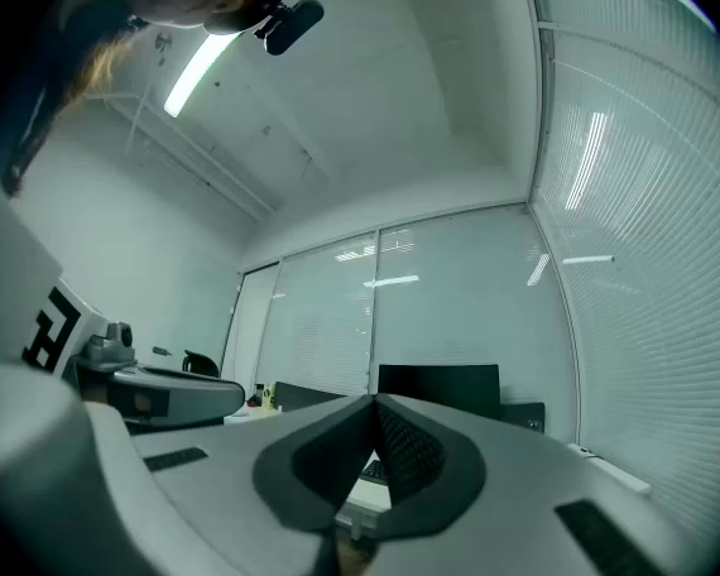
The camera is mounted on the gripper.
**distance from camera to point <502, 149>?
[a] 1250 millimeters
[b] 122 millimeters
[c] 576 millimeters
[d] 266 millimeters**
a

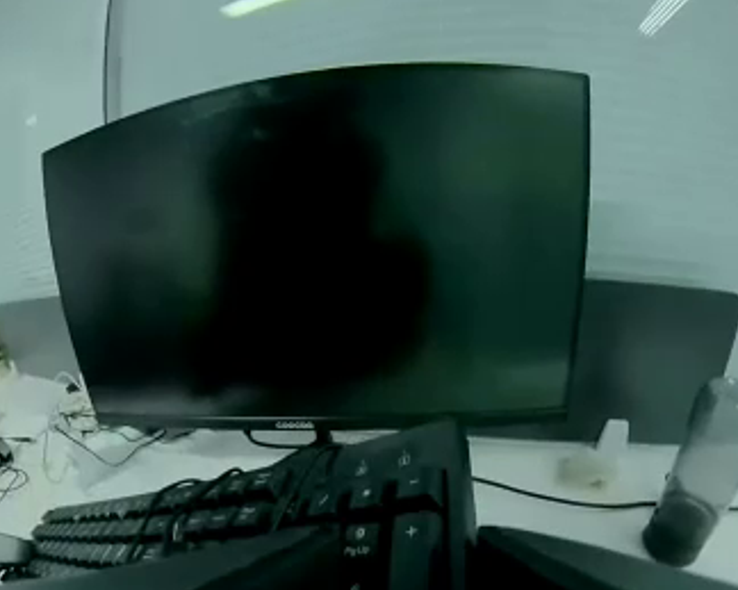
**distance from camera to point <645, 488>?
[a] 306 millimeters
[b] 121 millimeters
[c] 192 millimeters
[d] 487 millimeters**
a

